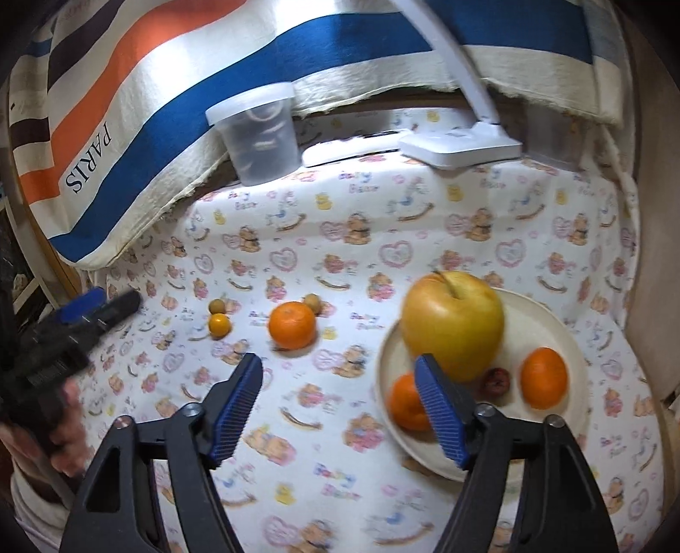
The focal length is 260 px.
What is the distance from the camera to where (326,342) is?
26.8 cm

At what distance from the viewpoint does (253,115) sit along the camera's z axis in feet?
0.74

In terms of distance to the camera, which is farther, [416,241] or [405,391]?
[416,241]

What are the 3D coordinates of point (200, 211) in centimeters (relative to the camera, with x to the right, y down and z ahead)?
(-17.6, -8.4, 29.4)

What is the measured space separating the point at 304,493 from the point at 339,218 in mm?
256

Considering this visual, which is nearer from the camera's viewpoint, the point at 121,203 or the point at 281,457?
the point at 281,457

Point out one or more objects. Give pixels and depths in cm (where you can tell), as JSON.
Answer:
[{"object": "lidded clear plastic tub", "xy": [263, 136]}, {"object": "cream plate", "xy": [543, 321], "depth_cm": 20.4}, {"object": "small dark red fruit", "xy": [496, 383], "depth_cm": 16.5}, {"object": "big yellow apple", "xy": [452, 324], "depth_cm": 16.4}, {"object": "small orange fruit", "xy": [219, 324], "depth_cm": 29.0}]

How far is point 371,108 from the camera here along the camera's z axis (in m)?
0.30

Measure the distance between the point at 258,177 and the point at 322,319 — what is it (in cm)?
17.8

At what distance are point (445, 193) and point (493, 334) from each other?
0.472 ft

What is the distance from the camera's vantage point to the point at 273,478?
0.16 meters

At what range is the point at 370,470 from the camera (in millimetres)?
155

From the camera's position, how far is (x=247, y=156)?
259 millimetres

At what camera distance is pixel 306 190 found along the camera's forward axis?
260 mm

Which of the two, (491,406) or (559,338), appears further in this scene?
(559,338)

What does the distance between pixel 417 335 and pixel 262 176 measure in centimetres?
23.0

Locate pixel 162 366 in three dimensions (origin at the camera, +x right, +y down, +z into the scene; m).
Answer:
(-0.229, 0.114, 0.268)

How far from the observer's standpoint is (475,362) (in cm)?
16.2
